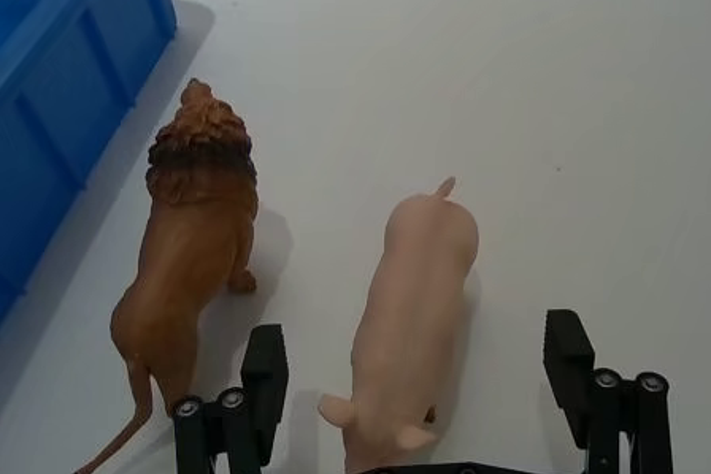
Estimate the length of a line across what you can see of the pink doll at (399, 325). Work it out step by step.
Real size ≈ 2.9 cm
Opposite edges: (362, 316), (457, 340)
Apparent size = √((457 - 362)² + (340 - 316)²) = 98 px
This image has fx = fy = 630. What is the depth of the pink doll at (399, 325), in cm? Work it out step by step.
Depth = focal length × real size / apparent size = 630 × 2.9 / 98 = 18.6 cm
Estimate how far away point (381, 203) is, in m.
0.255
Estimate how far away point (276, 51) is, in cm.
30.7
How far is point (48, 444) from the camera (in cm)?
19.3
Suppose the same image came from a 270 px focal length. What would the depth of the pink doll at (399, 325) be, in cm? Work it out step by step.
Depth = focal length × real size / apparent size = 270 × 2.9 / 98 = 8.0 cm
